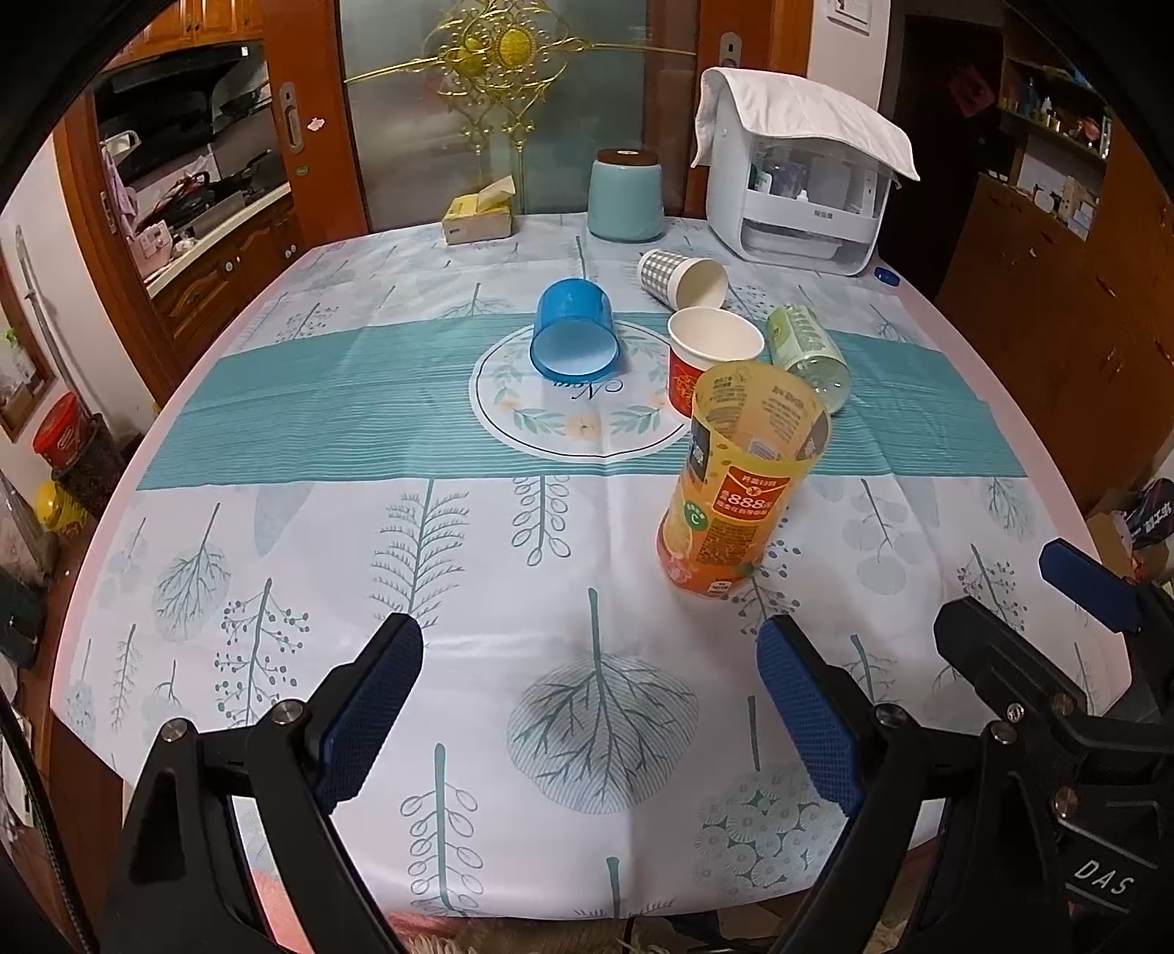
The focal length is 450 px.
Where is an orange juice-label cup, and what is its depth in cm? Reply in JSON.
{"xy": [760, 425], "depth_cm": 21.2}
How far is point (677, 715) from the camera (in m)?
0.21
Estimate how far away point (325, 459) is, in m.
0.32
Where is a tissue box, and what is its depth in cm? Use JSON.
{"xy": [478, 216], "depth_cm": 55.0}
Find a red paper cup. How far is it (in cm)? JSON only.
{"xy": [706, 336], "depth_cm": 30.3}
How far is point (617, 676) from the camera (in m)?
0.22
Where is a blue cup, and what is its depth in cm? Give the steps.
Pixel: (572, 346)
Edge pixels: (533, 331), (614, 331)
Size in the image = 614 - 533 = 81 px
Actual size ≈ 6.2 cm
Distance = focal length * actual size / size in the image = 450 * 6.2 / 81 = 34.4 cm
